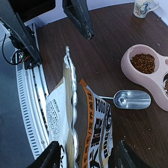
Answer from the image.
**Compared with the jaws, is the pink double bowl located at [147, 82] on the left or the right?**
I'm going with right.

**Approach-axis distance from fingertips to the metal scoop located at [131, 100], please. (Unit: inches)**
I'd say 9.3 in.

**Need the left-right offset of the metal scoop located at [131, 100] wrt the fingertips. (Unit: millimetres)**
Approximately 139 mm to the right.

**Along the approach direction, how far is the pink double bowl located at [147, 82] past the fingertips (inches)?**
It's 11.1 in.

